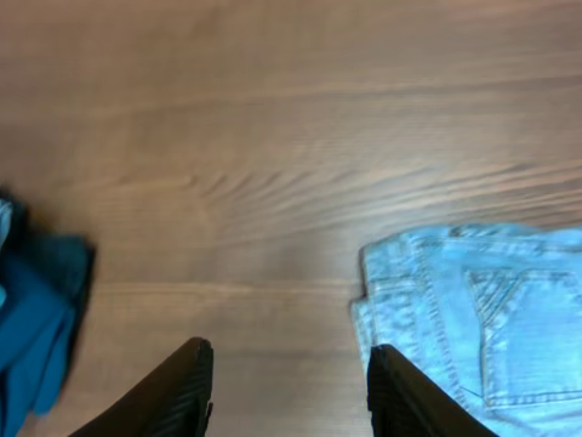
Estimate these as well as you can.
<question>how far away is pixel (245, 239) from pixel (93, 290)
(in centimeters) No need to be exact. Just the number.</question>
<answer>18</answer>
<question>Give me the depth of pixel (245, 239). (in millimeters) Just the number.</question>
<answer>436</answer>
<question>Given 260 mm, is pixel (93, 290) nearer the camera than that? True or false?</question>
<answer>false</answer>
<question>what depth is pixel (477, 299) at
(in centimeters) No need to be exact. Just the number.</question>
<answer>39</answer>
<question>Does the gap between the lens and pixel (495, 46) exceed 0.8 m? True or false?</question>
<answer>false</answer>
